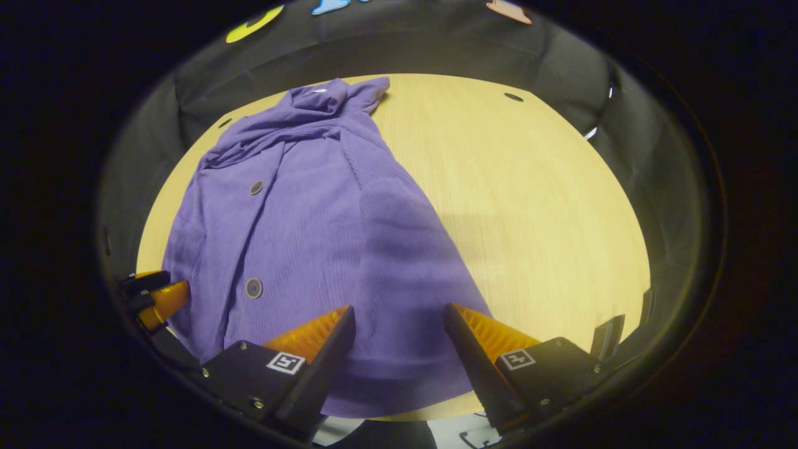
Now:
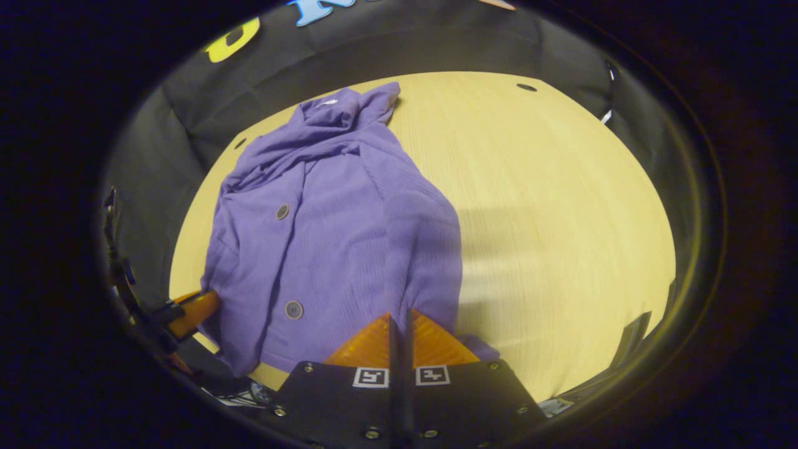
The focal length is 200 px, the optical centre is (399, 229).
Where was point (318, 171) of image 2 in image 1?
[296, 151]
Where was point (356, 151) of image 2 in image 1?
[337, 135]
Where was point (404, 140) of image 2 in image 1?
[384, 131]
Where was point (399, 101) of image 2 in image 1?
[386, 95]
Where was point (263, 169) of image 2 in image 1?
[243, 146]
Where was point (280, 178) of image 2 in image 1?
[258, 156]
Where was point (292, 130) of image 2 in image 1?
[278, 111]
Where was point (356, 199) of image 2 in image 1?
[329, 179]
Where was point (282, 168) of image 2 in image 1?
[262, 146]
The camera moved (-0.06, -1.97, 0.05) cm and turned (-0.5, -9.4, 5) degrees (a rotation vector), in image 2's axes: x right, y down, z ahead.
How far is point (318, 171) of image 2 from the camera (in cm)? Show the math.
Same point in image 1: (296, 151)
Lens distortion: too large to triangulate
Estimated depth ≈ 24.0 cm
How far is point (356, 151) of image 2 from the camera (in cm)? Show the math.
Same point in image 1: (337, 135)
Lens distortion: too large to triangulate
Estimated depth ≈ 23.4 cm
